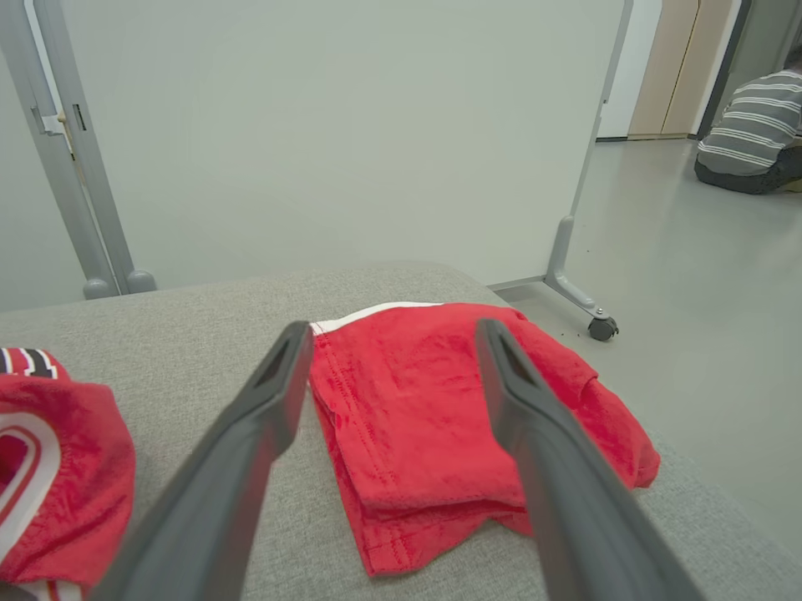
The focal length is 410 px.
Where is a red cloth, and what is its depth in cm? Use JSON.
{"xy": [425, 470], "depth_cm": 19.2}
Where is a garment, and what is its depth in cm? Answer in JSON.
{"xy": [35, 453], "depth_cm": 16.2}
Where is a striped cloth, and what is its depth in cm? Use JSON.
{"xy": [785, 97], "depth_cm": 174.0}
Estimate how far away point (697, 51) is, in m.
2.934
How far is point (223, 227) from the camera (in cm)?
67.4
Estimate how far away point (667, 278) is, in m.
1.370
